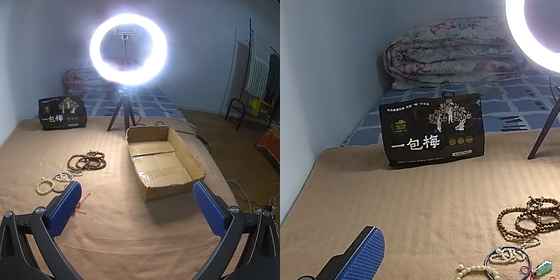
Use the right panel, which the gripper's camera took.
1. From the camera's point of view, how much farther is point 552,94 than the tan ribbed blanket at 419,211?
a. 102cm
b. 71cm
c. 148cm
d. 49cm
d
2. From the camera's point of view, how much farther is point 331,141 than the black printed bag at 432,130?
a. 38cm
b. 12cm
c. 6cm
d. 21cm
d
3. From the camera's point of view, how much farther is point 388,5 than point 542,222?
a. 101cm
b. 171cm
a
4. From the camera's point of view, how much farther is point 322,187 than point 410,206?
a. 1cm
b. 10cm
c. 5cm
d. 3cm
b
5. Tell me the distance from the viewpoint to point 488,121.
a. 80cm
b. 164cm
a
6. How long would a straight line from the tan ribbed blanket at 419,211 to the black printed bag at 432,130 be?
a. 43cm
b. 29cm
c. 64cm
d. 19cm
d
